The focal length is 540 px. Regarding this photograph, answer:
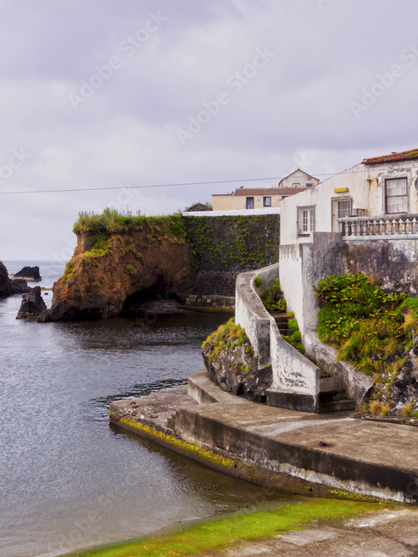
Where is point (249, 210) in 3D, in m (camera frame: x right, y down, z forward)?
(3.54, -5.94, 47.26)

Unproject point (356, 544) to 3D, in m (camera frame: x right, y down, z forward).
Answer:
(1.91, 3.44, 7.42)

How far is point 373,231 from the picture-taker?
14494 mm

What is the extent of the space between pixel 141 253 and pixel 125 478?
1421 inches

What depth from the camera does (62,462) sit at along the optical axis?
45.7ft

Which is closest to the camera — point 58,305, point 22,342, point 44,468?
point 44,468

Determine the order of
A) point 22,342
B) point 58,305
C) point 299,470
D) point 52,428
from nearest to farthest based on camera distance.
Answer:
1. point 299,470
2. point 52,428
3. point 22,342
4. point 58,305

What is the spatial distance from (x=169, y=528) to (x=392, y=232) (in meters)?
8.82

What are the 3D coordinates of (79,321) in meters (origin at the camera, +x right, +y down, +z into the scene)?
(-10.37, 3.41, 43.68)

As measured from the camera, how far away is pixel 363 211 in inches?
783

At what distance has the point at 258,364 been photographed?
14.8 metres

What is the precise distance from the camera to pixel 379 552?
711 cm

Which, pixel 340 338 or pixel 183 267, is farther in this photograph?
pixel 183 267

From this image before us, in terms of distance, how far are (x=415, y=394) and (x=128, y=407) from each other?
28.6 ft

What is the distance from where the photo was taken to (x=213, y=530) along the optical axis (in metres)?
8.87

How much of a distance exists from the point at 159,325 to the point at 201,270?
39.7 feet

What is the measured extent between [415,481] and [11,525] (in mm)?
7353

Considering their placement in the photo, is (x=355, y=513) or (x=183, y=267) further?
(x=183, y=267)

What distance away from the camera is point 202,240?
50.2 metres

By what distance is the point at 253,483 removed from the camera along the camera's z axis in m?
11.4

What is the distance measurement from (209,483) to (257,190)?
4584 centimetres

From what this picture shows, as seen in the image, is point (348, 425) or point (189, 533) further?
point (348, 425)

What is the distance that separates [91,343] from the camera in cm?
3274
